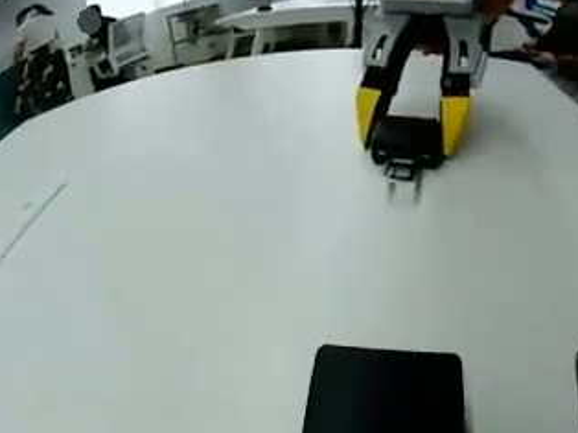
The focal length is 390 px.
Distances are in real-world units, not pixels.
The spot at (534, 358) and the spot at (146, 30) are 4215 mm apart.
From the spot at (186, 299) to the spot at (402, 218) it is 130 mm.
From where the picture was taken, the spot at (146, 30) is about 3480 mm away.
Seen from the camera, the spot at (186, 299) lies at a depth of 198 mm.
